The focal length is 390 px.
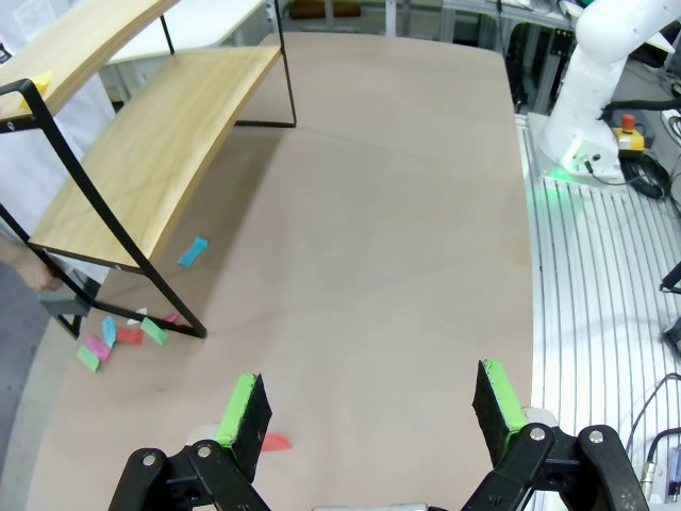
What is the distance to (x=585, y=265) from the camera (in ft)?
2.093

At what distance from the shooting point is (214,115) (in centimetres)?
42.8

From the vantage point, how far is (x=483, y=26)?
2014mm

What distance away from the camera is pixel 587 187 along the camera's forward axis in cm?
73.4

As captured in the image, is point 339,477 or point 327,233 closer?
point 339,477

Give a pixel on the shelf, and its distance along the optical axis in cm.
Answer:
[139, 160], 39.5 cm

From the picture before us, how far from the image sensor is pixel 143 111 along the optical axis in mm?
453

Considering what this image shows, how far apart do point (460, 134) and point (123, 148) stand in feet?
1.731

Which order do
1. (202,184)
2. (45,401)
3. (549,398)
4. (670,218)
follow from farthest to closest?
(45,401) → (670,218) → (202,184) → (549,398)

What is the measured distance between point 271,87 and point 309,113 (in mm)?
135

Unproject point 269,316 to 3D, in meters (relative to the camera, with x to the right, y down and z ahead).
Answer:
(-0.092, 0.067, 0.461)

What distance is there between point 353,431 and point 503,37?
73.72 inches

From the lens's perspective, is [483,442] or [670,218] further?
[670,218]

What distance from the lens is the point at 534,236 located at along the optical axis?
678 mm

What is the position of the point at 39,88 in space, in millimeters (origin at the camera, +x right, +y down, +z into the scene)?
(-202, -115, 179)

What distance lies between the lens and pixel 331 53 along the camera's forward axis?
0.805m

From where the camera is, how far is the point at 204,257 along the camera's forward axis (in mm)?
514

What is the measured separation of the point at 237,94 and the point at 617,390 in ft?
2.388
